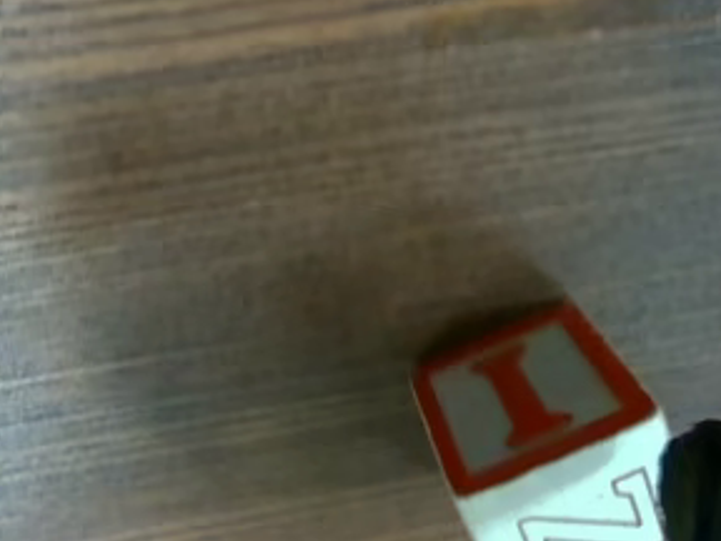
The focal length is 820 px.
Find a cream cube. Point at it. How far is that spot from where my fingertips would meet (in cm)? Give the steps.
Where the fingertips would meet: pixel (316, 465), depth ~ 9.5 cm
Cream cube: pixel (542, 417), depth ~ 11.3 cm
Ahead = object depth - fingertip depth = 11.3 - 9.5 = 1.8 cm
Right of the fingertips ~ 3.1 cm
Down from the fingertips ~ 0.0 cm
Straight-line distance = sqrt(ahead**2 + right**2 + down**2) = sqrt(1.8**2 + 3.1**2 + 0.0**2) = 3.6 cm
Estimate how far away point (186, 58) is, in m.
0.11
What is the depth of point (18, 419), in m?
0.13
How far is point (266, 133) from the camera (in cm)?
11.5
